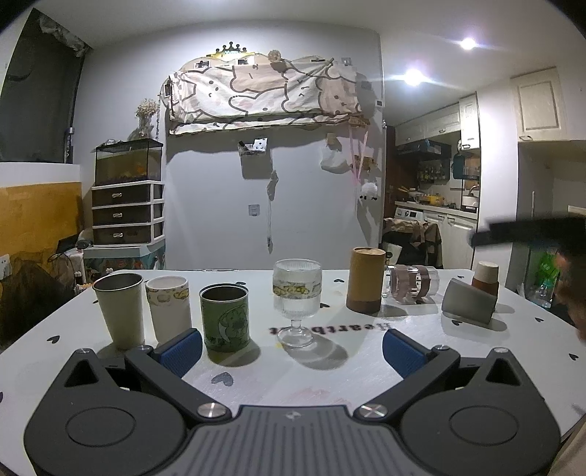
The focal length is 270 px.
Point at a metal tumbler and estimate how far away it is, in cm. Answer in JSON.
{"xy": [119, 309], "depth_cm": 32.7}
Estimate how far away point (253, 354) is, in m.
0.373
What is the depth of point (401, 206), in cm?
310.3
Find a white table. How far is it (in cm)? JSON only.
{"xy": [348, 352], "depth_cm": 38.4}
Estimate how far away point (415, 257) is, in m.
1.470
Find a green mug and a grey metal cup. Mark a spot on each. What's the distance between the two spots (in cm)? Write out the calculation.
Green mug: at (225, 317), depth ~ 36.1 cm
Grey metal cup: at (469, 301), depth ~ 45.9 cm
Gap across the image ~ 44.2 cm
Depth gap = 45.9 - 36.1 = 9.8 cm
Distance = sqrt(gap across the image**2 + depth gap**2) = sqrt(44.2**2 + 9.8**2) = 45.3 cm
